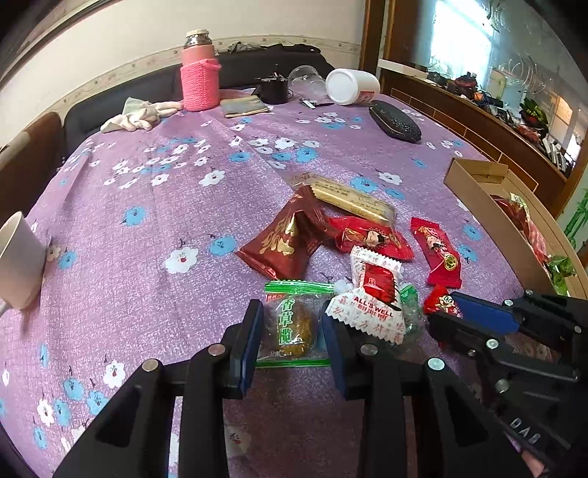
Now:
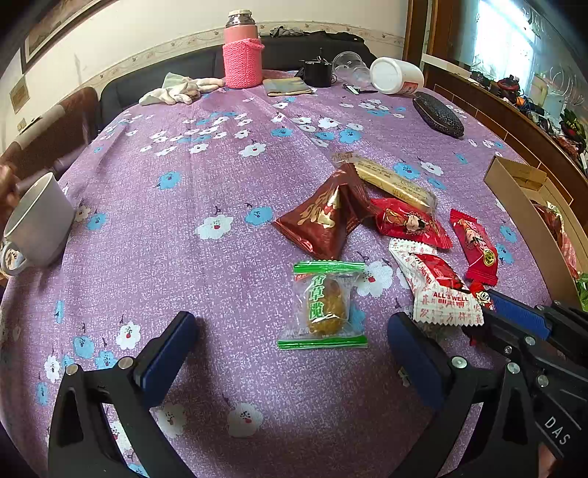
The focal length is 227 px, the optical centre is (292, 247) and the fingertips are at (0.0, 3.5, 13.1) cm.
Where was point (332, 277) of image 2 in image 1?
[300, 299]
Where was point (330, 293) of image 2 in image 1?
[299, 318]
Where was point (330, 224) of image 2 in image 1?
[290, 250]
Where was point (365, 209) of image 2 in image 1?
[322, 232]
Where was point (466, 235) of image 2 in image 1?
[427, 242]
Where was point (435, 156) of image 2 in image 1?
[393, 165]
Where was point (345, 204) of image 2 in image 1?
[303, 229]
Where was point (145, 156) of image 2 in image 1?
[109, 189]
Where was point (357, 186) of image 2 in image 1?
[314, 210]
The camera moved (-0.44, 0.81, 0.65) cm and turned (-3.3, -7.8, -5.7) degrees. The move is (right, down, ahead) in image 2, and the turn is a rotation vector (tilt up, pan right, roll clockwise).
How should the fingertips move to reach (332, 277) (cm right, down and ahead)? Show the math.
In image 1: (300, 299)
Lens distortion: too large to triangulate
Depth by eye ≈ 11.9 cm
Right of the camera = (x - centre x) · depth / focal length = (332 - 292) · 11.9 / 227 = 2.1 cm
Down from the camera = (y - centre y) · depth / focal length = (277 - 247) · 11.9 / 227 = 1.6 cm
From the fingertips = (right, down, depth) - fingertips = (2.1, 1.6, 11.9) - (0.0, 3.5, 13.1) = (2.1, -1.9, -1.2) cm
Between the fingers? no
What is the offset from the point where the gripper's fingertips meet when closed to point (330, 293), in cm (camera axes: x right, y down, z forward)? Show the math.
In image 1: (299, 318)
Lens distortion: small
With the camera's turn undone = (299, 318) rotated by (3.3, 7.8, 5.7) degrees = (323, 306)
Parallax in y = 306 - 293 = 13 px
Pixels from centre = 306 - 247 = 59 px
Depth = (focal length · move down - pixels from centre · move ahead) / parallax = (227 · 0.81 - 59 · 0.65) / 13 = (183.87 - 38.35) / 13 = 145.52 / 13 = 11.2 cm
Right of the camera = (x - centre x) · depth / focal length = (330 - 292) · 11.2 / 227 = 1.9 cm
Down from the camera = (y - centre y) · depth / focal length = (293 - 247) · 11.2 / 227 = 2.3 cm
From the fingertips = (right, down, depth) - fingertips = (1.9, 2.3, 11.2) - (0.0, 3.5, 13.1) = (1.9, -1.2, -1.9) cm
Between the fingers? maybe
